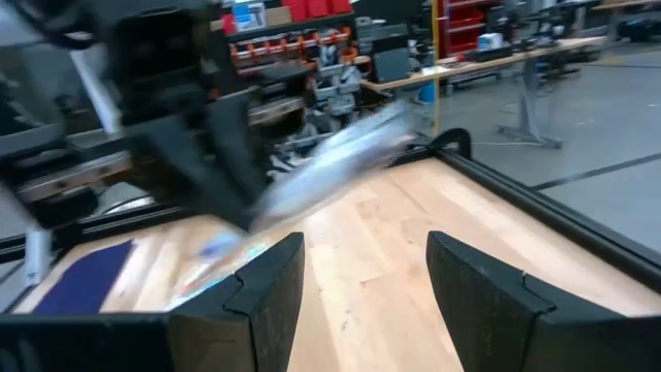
- I want to know how far the surface at (71, 261) is from the camera. (Unit: millimeters) Answer in a sentence.
- The surface at (71, 261) sits about 559 millimeters away.
- Looking at this photo, what's the depth of the surface at (413, 176)? (Unit: millimeters) Tell me briefly.
- 628 millimeters or so.
- which one is more distant the surface at (497, 278) or the surface at (477, 91)
Answer in a sentence.
- The surface at (477, 91) sits farther back.
